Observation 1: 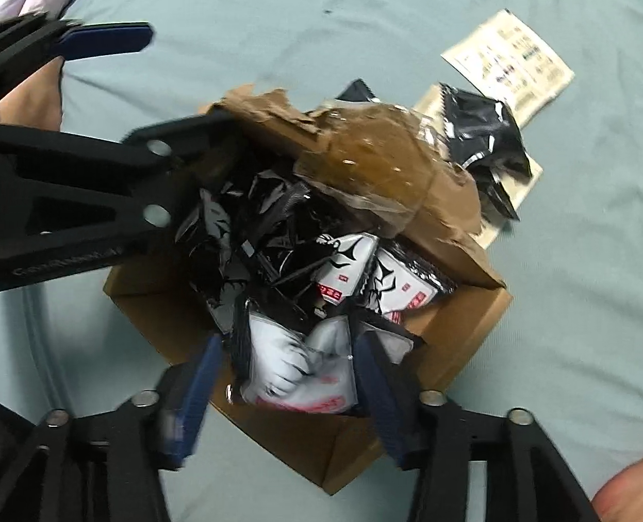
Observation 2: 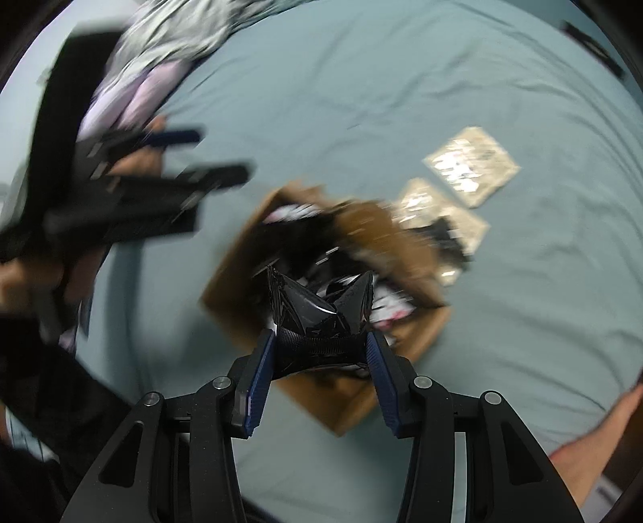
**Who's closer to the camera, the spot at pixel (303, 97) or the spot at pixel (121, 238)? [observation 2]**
The spot at pixel (121, 238).

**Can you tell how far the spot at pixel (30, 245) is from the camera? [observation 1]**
Approximately 5.7 centimeters.

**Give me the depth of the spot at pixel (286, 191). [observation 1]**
Approximately 13.0 centimeters.

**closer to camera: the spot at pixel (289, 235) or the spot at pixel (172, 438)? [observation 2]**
The spot at pixel (172, 438).

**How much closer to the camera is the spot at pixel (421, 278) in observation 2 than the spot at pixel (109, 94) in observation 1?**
4.0 centimeters.

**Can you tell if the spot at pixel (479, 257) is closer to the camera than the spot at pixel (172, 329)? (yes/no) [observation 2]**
Yes.

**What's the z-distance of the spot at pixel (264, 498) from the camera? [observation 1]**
Approximately 19.7 centimeters.

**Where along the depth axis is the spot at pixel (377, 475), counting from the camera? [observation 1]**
Approximately 18.4 centimeters.

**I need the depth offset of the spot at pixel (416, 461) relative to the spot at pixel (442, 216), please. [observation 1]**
Approximately -4.6 centimeters.

